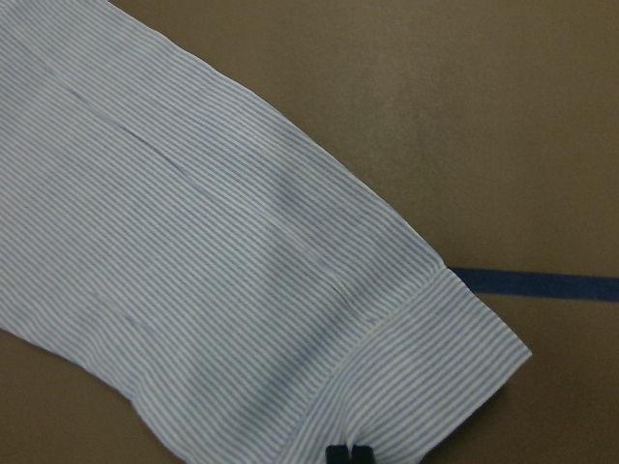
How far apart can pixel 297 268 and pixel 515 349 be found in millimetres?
99

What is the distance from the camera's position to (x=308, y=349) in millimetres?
208

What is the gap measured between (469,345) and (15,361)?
0.689 feet

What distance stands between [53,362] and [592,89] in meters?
0.285

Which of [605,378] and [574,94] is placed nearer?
[605,378]

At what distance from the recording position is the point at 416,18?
0.227 meters

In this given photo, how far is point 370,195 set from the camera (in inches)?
8.07

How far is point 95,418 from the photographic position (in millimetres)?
208

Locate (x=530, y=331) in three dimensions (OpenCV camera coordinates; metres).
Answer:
(0.098, 0.045, 0.199)

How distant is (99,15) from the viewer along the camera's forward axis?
0.791 ft

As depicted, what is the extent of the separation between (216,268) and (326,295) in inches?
2.06

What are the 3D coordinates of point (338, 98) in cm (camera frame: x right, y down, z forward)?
(1.3, -6.5, 22.0)

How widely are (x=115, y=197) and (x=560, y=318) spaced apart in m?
0.211

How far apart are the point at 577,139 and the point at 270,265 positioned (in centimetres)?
15.2

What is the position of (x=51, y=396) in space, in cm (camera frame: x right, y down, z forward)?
(-12.2, 7.8, 20.9)

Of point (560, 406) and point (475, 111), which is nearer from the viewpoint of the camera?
point (560, 406)

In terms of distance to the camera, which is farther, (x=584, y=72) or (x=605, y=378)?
(x=584, y=72)

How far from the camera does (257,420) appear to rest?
20.5 cm

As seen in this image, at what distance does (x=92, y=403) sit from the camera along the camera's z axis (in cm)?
20.8

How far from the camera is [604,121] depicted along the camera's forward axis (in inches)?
8.08

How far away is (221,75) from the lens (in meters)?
0.230
